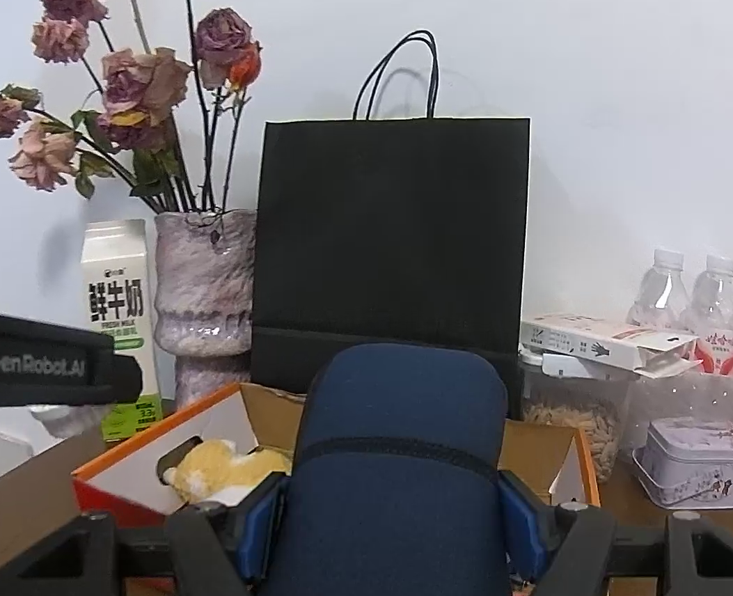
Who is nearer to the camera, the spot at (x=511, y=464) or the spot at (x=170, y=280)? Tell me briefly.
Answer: Going with the spot at (x=511, y=464).
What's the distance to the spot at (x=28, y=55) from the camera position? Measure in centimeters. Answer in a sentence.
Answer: I'd say 68.1 centimetres.
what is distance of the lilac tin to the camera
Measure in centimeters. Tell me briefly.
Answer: About 36.8 centimetres.
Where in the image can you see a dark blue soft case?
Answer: (x=398, y=457)
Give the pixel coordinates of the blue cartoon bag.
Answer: I don't see any blue cartoon bag in this image.
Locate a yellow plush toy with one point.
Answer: (x=224, y=471)
